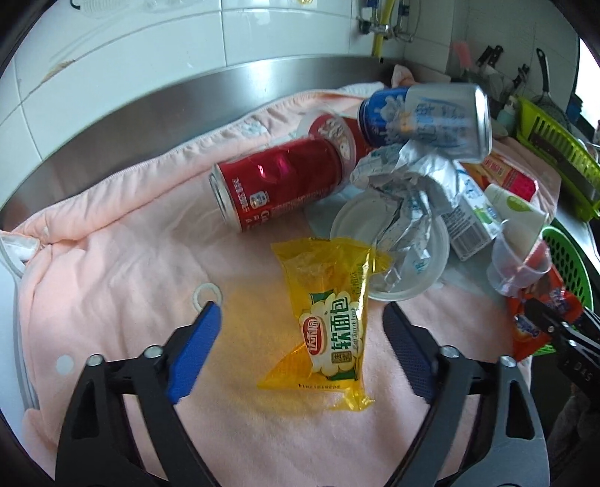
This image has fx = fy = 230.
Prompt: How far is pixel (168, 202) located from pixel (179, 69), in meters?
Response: 0.209 m.

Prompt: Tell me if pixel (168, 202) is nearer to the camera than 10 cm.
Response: No.

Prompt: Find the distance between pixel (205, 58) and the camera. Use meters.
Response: 0.247 m.

